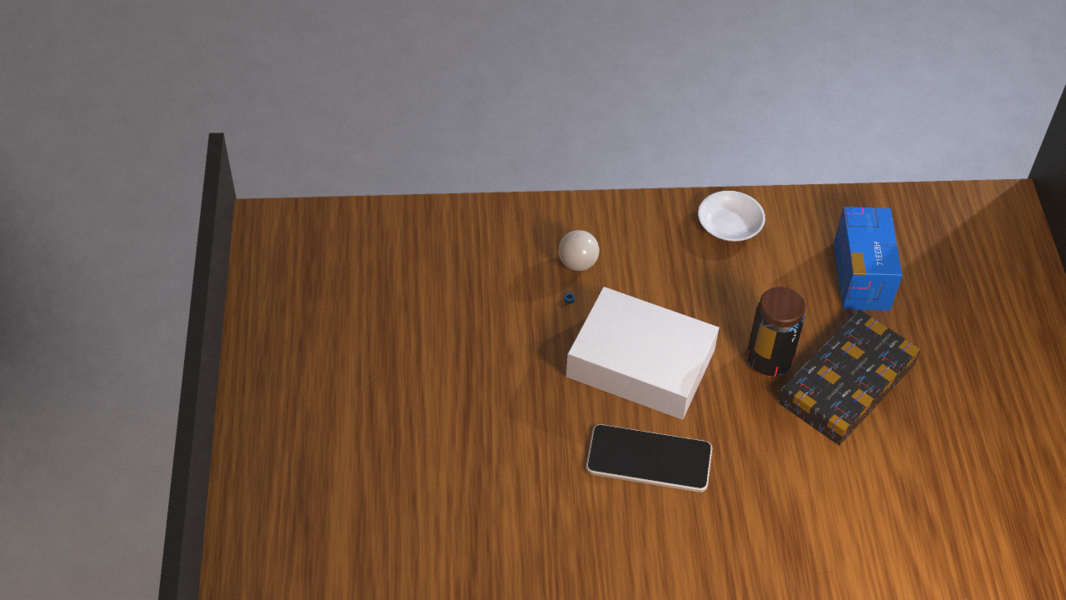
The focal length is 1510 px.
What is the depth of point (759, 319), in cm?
194.2
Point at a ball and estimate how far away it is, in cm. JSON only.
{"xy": [579, 250], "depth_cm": 207.6}
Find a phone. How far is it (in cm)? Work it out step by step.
Pixel: (650, 457)
Edge pixels: (589, 448), (709, 467)
Size in the image = sqrt((709 - 589)**2 + (467 - 448)**2) = 121 px
Physical size ~ 15.5 cm
Distance = focal length * physical size / size in the image = 1510 * 15.5 / 121 = 193.4 cm
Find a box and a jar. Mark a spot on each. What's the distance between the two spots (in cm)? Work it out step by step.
Box: at (867, 258), depth ~ 204.2 cm
Jar: at (775, 331), depth ~ 193.1 cm
Offset in the image plane ~ 17.1 cm
Depth offset = 204.2 - 193.1 = 11.1 cm
Total distance = sqrt(offset in the image plane**2 + depth offset**2) = sqrt(17.1**2 + 11.1**2) = 20.4 cm
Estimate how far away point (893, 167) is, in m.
3.453
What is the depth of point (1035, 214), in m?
2.204
